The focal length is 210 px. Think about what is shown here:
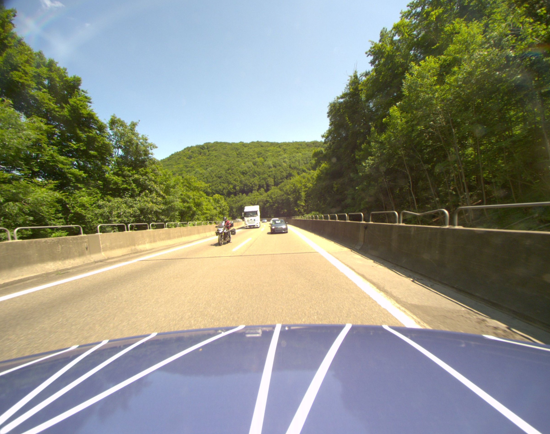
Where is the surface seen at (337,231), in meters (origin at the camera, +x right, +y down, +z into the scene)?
(3.74, 0.88, 12.19)

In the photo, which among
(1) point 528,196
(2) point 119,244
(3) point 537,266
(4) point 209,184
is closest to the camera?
(3) point 537,266

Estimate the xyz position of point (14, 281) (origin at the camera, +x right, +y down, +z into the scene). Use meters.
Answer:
(-7.44, 1.86, 6.06)

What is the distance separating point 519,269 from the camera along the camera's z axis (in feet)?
9.36

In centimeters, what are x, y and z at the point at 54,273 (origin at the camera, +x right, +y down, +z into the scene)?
(-738, 189, 706)

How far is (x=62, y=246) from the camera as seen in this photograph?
298 inches

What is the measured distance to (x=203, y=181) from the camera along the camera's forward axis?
34513mm

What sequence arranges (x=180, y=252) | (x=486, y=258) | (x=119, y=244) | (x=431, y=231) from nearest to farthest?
(x=486, y=258), (x=119, y=244), (x=180, y=252), (x=431, y=231)

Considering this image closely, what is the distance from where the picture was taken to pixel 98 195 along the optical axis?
65.1 feet

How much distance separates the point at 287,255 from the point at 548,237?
1750cm

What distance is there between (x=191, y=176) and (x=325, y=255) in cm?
2786

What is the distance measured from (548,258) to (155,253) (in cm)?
1407

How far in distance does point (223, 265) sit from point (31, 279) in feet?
18.5

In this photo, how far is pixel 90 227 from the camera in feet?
62.9

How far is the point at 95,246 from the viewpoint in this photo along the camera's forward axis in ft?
29.2

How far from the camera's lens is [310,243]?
517 inches

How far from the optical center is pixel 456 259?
3921 millimetres

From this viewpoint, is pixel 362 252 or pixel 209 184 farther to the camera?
pixel 209 184

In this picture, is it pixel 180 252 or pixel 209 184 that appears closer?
pixel 180 252

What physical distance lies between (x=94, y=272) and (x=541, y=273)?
37.1 feet

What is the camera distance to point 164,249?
44.1ft

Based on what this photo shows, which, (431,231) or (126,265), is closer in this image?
(126,265)

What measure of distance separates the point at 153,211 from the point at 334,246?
16.6 meters
